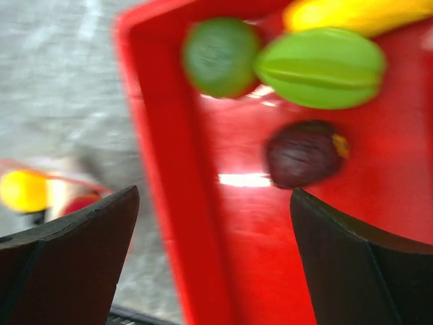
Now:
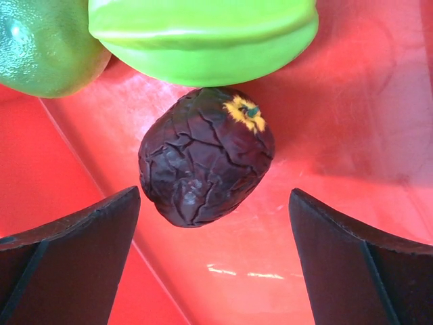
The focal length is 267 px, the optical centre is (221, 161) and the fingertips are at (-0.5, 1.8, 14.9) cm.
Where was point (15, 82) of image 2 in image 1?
[210, 84]
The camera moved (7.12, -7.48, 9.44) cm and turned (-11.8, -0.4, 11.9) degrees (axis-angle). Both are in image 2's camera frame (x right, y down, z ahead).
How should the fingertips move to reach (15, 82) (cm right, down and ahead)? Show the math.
Same point in image 1: (210, 84)
Lens distortion: small
Corrected for the turn = (210, 84) rotated by (11.8, 0.4, -11.9) degrees = (188, 24)
Disparity in x = 188 - 15 = 173 px
Pixels from centre = 188 - 221 = -33 px
Depth = (focal length * move right - pixels from centre * move ahead) / disparity = (267 * 7.12 - (-33) * 9.44) / 173 = (1901.04 - (-311.52)) / 173 = 2212.56 / 173 = 12.8 cm
Right of the camera ≈ -10.1 cm
Down from the camera ≈ -3.8 cm
From the fingertips = (right, down, depth) - fingertips = (-10.1, -3.8, 12.8) - (-0.5, 1.8, 14.9) = (-9.6, -5.6, -2.1) cm
Between the fingers? no
